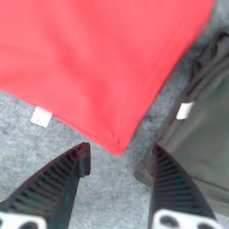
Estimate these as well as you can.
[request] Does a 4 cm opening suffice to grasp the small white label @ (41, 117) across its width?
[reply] Yep.
